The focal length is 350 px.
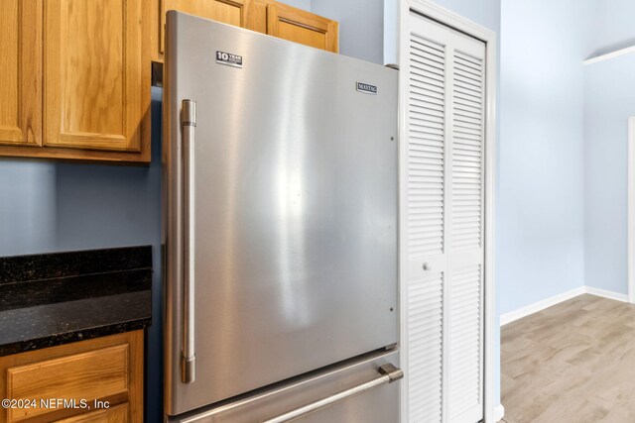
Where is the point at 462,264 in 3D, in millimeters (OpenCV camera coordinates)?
(750, 277, 1784)

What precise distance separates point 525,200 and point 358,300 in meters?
3.34

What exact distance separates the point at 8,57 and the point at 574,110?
5416mm

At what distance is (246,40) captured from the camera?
0.93m

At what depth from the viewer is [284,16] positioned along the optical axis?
1.54m

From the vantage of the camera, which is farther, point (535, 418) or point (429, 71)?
point (535, 418)

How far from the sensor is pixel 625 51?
13.2 feet

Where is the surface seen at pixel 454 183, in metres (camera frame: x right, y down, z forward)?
(0.69, -0.14, 1.74)

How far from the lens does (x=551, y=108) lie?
405cm

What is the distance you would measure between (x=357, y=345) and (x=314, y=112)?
79cm

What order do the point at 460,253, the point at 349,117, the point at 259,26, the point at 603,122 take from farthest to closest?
the point at 603,122 > the point at 460,253 > the point at 259,26 > the point at 349,117

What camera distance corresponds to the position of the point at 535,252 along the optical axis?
3.86 metres

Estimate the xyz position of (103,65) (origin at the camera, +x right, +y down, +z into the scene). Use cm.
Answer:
(-73, -50, 119)

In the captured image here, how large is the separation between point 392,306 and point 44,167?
146cm

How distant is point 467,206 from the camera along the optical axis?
181 cm

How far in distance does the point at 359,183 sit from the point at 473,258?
3.36 ft

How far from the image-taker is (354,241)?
1159mm

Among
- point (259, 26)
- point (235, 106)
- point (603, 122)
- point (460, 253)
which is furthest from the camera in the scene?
point (603, 122)

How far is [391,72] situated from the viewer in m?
1.24

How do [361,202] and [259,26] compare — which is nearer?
[361,202]

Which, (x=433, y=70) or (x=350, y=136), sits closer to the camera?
(x=350, y=136)

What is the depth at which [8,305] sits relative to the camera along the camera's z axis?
3.44 ft

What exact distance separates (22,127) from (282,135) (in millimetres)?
828
